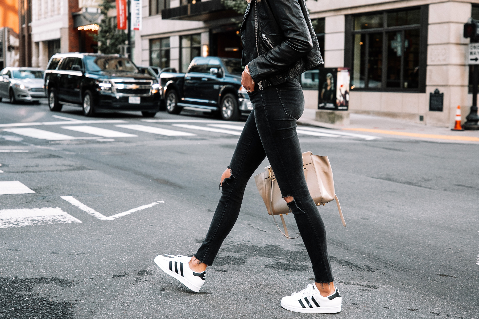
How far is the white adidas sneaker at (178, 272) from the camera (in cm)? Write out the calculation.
Edges: (157, 255), (202, 285)
True size across the line of sight ≈ 32.5 cm
Size in pixels = √((202 - 157)² + (285 - 255)²) = 54 px
Focal length ≈ 550 px
Depth = focal length · true size / size in pixels = 550 · 32.5 / 54 = 331.0 cm
